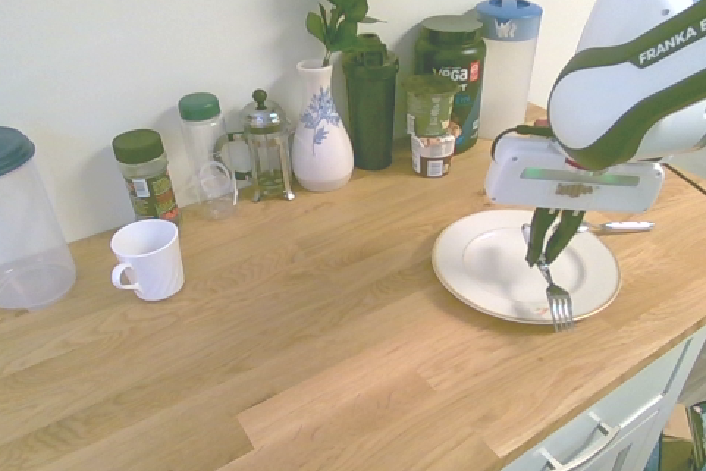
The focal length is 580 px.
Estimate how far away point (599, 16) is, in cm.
53.8
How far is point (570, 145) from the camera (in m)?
0.48
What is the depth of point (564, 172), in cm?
64.5
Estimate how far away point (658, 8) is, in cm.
50.5
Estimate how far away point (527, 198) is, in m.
0.67
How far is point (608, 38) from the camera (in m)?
0.54
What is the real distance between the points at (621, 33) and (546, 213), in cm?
22.3
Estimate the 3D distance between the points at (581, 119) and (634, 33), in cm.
12.8
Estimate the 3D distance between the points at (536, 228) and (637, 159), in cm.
24.4
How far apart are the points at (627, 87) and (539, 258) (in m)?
0.33
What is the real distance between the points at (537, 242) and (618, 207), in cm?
10.1
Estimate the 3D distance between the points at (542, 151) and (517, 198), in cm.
6.3
